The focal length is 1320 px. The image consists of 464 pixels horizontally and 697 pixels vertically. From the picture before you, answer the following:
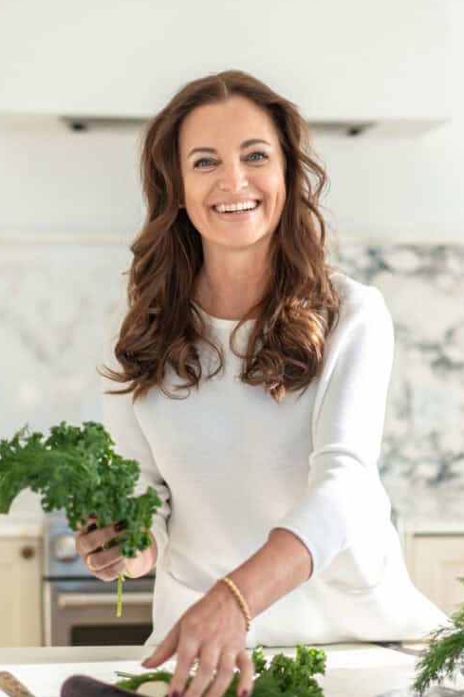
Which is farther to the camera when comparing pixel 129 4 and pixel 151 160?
pixel 129 4

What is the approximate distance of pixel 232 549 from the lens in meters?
1.91

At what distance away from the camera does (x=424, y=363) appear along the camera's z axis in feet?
12.5

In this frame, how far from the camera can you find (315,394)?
189 centimetres

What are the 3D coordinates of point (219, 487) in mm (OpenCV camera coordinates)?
(-18, 203, 1930)

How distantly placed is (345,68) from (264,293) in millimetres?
1377

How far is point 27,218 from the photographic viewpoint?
371cm

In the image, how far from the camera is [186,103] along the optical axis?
2.01 metres

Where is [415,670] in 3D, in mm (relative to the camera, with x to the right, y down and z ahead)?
(220, 387, 1588)

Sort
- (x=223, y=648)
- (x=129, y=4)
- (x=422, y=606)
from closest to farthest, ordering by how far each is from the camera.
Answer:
(x=223, y=648)
(x=422, y=606)
(x=129, y=4)

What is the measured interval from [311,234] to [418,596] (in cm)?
57

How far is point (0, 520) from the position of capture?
129 inches

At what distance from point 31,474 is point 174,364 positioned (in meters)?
0.60

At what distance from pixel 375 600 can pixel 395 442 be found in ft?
6.40

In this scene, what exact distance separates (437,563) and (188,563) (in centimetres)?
143

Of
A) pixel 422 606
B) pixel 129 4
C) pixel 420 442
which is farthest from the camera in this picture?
pixel 420 442

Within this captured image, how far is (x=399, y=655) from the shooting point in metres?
1.75

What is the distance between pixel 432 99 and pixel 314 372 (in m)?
1.60

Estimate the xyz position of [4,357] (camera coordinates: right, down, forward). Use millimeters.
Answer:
(-640, 25, 3704)

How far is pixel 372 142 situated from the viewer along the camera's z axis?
3782 mm

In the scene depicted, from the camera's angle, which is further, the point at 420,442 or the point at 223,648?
the point at 420,442

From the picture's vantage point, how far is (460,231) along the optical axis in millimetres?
3841
